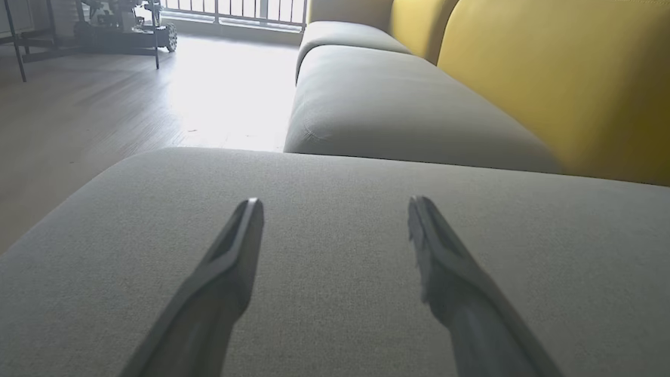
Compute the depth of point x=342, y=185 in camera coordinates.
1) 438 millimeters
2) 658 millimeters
1
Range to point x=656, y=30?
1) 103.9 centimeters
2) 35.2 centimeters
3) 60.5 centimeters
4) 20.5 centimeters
3
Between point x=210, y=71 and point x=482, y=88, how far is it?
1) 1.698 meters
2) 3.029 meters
1
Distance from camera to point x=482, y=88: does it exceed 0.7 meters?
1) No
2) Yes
2
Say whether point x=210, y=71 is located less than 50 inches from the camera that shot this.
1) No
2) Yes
1
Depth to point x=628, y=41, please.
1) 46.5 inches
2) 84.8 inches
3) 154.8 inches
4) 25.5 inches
4
